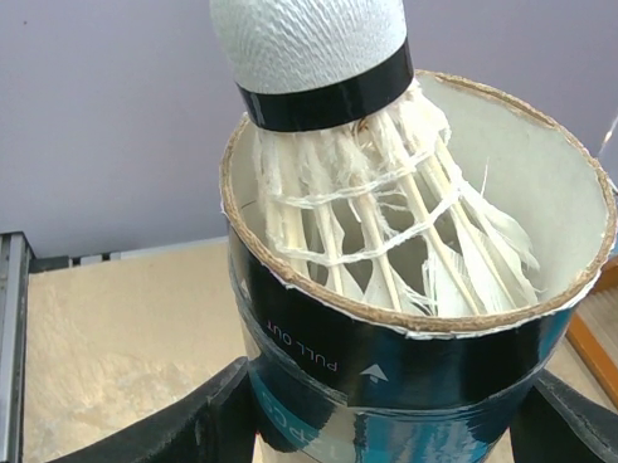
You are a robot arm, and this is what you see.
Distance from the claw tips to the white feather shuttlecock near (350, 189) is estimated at 7.6 cm.
